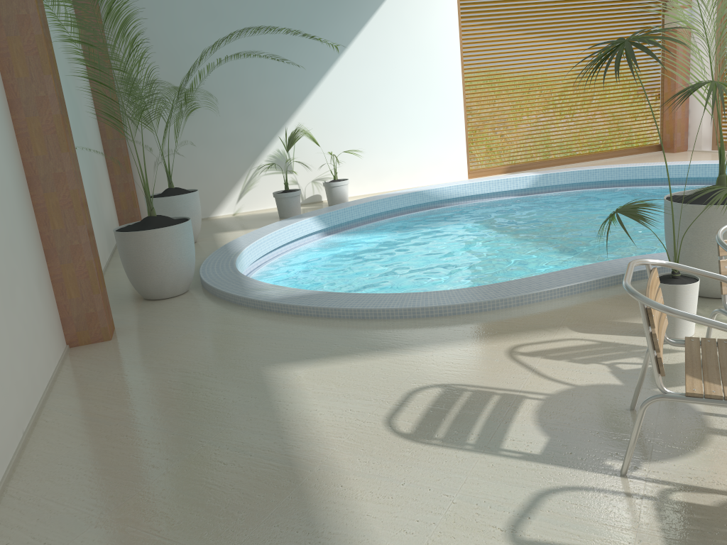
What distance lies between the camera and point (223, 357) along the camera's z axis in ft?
13.2

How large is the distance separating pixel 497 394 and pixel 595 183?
8035 mm

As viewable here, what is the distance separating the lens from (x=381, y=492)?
8.07 ft

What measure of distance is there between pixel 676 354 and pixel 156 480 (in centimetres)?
270

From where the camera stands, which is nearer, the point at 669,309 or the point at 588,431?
the point at 669,309

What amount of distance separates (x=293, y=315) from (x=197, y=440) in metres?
1.78

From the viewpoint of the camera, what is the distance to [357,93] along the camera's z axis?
10.0 m

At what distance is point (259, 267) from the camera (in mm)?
7369

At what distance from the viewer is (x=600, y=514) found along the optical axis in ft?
7.23

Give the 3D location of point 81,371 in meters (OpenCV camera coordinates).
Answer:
(-1.82, 0.64, 4.06)

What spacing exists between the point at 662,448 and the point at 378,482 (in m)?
1.16

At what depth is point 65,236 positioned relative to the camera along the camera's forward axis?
4359 mm

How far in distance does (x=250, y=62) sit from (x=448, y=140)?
346 centimetres

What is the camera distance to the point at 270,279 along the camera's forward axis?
22.4 feet

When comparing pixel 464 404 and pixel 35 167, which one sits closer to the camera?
pixel 464 404

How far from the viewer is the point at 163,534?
7.72 ft

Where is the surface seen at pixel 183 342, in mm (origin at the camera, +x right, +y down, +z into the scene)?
(-1256, 488, 4392)

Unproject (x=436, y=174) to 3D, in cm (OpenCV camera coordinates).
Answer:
(125, -166, 1071)

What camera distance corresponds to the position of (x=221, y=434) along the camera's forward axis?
10.0 ft

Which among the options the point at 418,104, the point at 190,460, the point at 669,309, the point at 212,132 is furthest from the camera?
the point at 418,104

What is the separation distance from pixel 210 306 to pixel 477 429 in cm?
294

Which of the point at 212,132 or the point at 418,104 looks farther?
the point at 418,104

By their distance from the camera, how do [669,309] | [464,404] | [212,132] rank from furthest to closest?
1. [212,132]
2. [464,404]
3. [669,309]
